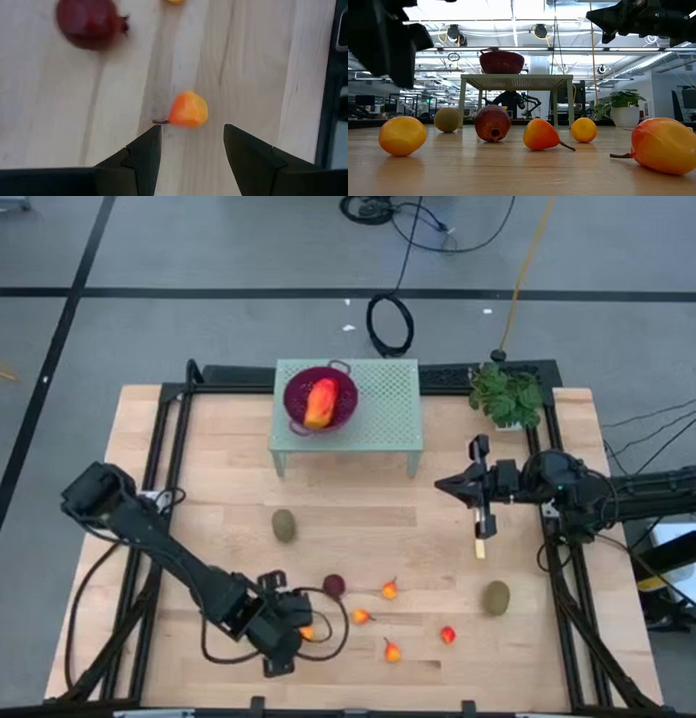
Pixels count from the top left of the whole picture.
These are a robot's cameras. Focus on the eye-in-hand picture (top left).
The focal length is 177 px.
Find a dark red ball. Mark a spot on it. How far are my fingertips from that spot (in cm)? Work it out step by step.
Where the fingertips would meet: at (191, 130), depth ≈ 11.0 cm
Dark red ball: at (90, 23), depth ≈ 12.4 cm
Ahead = object depth − fingertip depth = 12.4 − 11.0 = 1.4 cm
Right of the fingertips ≈ -7.1 cm
Down from the fingertips ≈ -7.3 cm
Distance = √(ahead² + right² + down²) = √(1.4² + (-7.1)² + (-7.3)²) = 10.3 cm
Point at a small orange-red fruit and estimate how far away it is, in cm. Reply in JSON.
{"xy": [187, 110], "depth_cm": 14.8}
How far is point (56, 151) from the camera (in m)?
0.15
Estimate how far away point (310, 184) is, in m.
0.04
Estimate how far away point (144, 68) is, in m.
0.17
